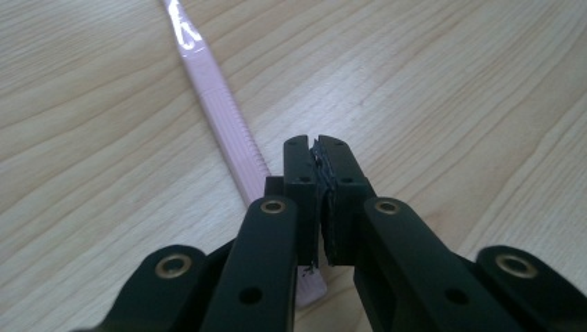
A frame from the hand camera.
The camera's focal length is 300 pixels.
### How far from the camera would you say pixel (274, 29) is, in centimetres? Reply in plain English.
From the lens, pixel (274, 29) is about 14.4 cm away.

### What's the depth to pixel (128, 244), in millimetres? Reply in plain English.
The range from the camera to pixel (128, 244) is 105 mm.

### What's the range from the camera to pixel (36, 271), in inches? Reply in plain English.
Pixel (36, 271) is at a depth of 3.9 in.

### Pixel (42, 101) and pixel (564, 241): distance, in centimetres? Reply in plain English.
The actual distance between pixel (42, 101) and pixel (564, 241) is close to 21.9 cm.

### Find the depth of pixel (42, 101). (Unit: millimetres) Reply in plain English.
The z-distance from the camera to pixel (42, 101) is 119 mm.

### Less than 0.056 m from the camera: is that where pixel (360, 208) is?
no

